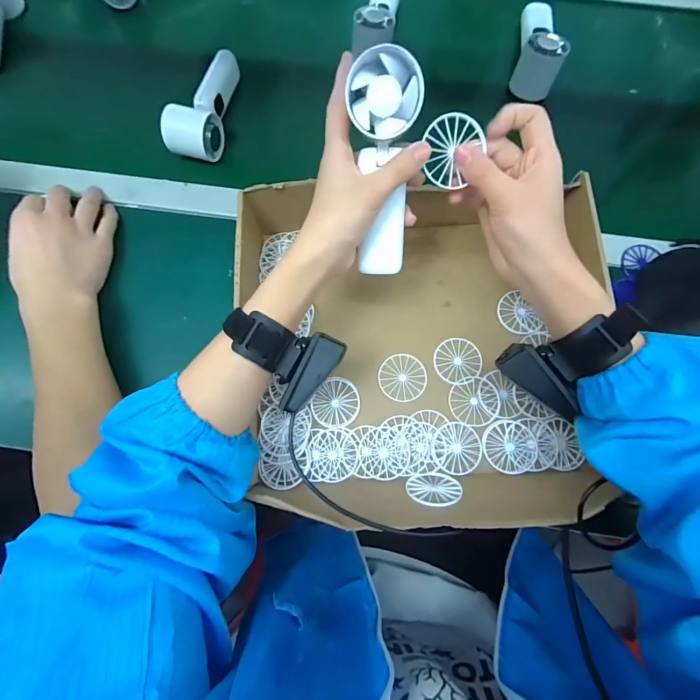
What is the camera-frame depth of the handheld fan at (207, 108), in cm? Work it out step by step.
Opposite edges: (224, 49), (200, 160)
True span parallel to the image plane ≈ 14.5 cm
Span in pixels = √((224 - 200)² + (160 - 49)²) = 114 px
Focal length ≈ 360 px
Depth = focal length · true span / span in pixels = 360 · 14.5 / 114 = 45.8 cm
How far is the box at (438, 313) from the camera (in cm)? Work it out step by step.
Opposite edges: (233, 286), (611, 286)
True span parallel to the image plane ≈ 38.3 cm
Span in pixels = 611 - 233 = 378 px
Depth = focal length · true span / span in pixels = 360 · 38.3 / 378 = 36.5 cm
